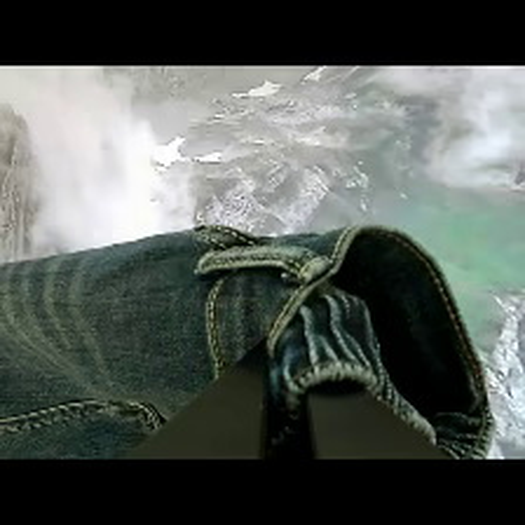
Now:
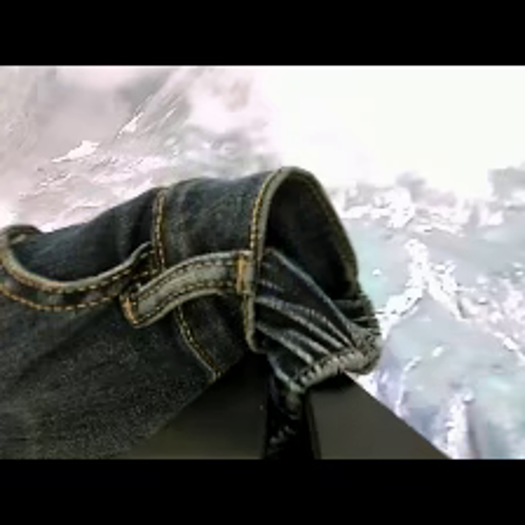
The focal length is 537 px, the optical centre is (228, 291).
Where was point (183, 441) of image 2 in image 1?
on the gripper
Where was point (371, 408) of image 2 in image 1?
on the gripper
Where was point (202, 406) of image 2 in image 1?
on the gripper
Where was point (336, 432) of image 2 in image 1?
on the gripper
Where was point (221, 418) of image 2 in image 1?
on the gripper
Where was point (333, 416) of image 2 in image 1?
on the gripper
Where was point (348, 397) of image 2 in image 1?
on the gripper
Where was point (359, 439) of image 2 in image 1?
on the gripper
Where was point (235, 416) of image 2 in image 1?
on the gripper
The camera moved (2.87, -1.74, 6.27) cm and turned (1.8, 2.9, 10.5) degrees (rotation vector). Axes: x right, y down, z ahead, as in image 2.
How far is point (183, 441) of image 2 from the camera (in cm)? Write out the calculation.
Same point in image 1: it moves with the camera, so can't triangulate
Depth by eye ≈ 10.3 cm
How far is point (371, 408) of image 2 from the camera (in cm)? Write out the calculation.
Same point in image 1: it moves with the camera, so can't triangulate
Depth by eye ≈ 11.7 cm
